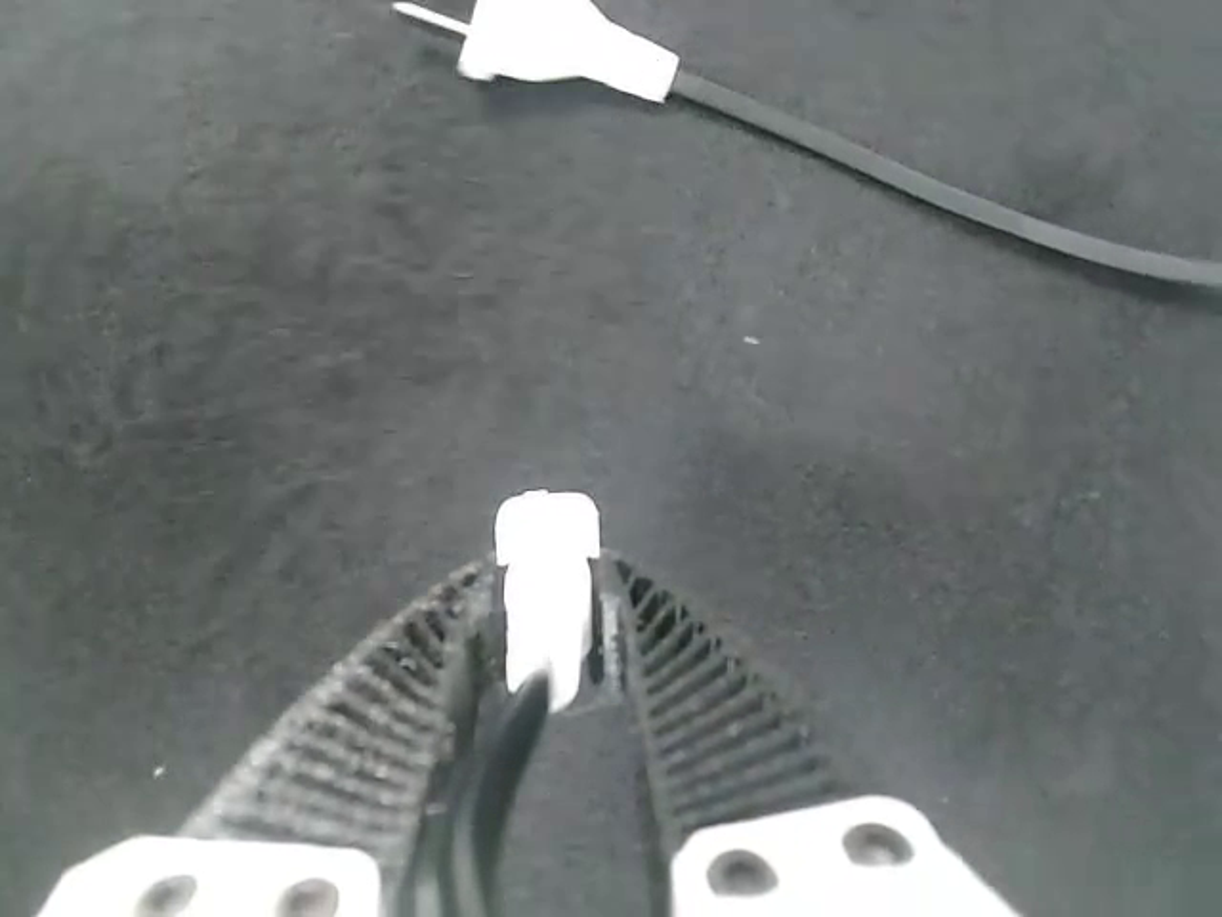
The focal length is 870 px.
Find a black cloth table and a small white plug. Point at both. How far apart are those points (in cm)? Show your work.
Black cloth table: pixel (230, 346), depth ≈ 17.3 cm
Small white plug: pixel (548, 554), depth ≈ 12.0 cm
Gap across the image ≈ 7.5 cm
Depth gap = 17.3 − 12.0 = 5.3 cm
Straight-line distance = √(gap across the image² + depth gap²) = √(7.5² + 5.3²) = 9.2 cm
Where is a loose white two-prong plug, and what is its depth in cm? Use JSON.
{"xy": [566, 41], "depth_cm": 17.1}
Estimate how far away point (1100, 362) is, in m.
0.185
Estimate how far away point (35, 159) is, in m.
0.168
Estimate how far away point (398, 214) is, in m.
0.174
